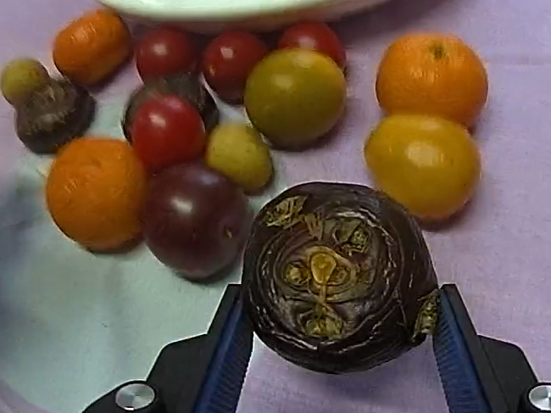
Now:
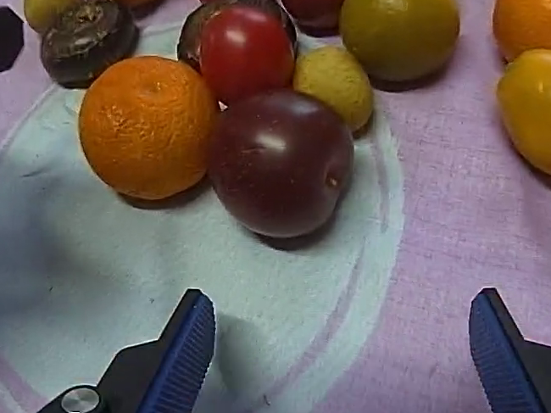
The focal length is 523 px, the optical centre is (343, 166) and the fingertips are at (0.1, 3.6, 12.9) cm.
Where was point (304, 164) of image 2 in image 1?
[204, 222]
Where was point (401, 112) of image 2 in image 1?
[295, 170]
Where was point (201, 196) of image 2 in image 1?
[138, 245]
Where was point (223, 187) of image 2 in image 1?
[150, 240]
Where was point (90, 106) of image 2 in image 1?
[51, 178]
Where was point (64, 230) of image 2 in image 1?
[40, 273]
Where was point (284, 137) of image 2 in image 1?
[191, 202]
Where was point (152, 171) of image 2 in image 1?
[98, 228]
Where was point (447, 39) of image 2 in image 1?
[331, 108]
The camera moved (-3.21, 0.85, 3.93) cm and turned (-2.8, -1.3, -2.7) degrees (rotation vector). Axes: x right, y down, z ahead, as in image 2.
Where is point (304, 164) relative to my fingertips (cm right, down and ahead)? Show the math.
Same point in image 1: (204, 222)
Lens distortion: small
Without the rotation = (204, 222) rotated by (2.8, 1.3, 2.7) degrees = (215, 190)
Disparity in x = 215 - 304 = -89 px
Pixels from centre = 215 - 343 = -128 px
Depth = (focal length · move right - pixels from centre · move ahead) / disparity = (523 · (-3.21) - (-128) · 3.93) / (-89) = (-1678.83 - (-503.04)) / (-89) = -1175.79 / (-89) = 13.2 cm
Right of the camera = (x - centre x) · depth / focal length = (304 - 343) · 13.2 / 523 = -1.0 cm
Down from the camera = (y - centre y) · depth / focal length = (164 - 166) · 13.2 / 523 = -0.1 cm
From the fingertips = (right, down, depth) - fingertips = (-1.0, -0.1, 13.2) - (0.1, 3.6, 12.9) = (-1.1, -3.7, 0.3) cm
Between the fingers? no
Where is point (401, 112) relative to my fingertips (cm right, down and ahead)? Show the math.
Same point in image 1: (295, 170)
Lens distortion: small
Without the rotation = (295, 170) rotated by (2.8, 1.3, 2.7) degrees = (307, 142)
Disparity in x = 307 - 401 = -94 px
Pixels from centre = 307 - 343 = -36 px
Depth = (focal length · move right - pixels from centre · move ahead) / disparity = (523 · (-3.21) - (-36) · 3.93) / (-94) = (-1678.83 - (-141.48)) / (-94) = -1537.35 / (-94) = 16.4 cm
Right of the camera = (x - centre x) · depth / focal length = (401 - 343) · 16.4 / 523 = 1.8 cm
Down from the camera = (y - centre y) · depth / focal length = (112 - 166) · 16.4 / 523 = -1.7 cm
From the fingertips = (right, down, depth) - fingertips = (1.8, -1.7, 16.4) - (0.1, 3.6, 12.9) = (1.7, -5.3, 3.5) cm
Between the fingers? no
